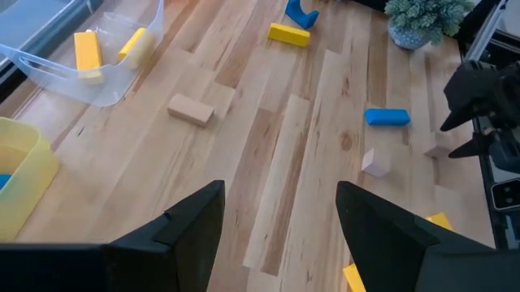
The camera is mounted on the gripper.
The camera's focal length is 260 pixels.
Query: If a detector's box for the wood block at (187,109) landed squarely on the blue cube at (382,117), is the box displaced to the right or left of where it belongs?
Result: right
Query: If the wood block at (187,109) were pushed directly away from the blue cube at (382,117), would it move to the right or left in the image?
Result: left
Query: Say someone nudges the yellow bin at (29,162) straight toward the middle of the picture. Would it slide left or right?
Result: right
Query: Someone sees this photo directly on a screen. Which half, right or left, should they look at to find the part of the yellow bin at (29,162)?
Result: left
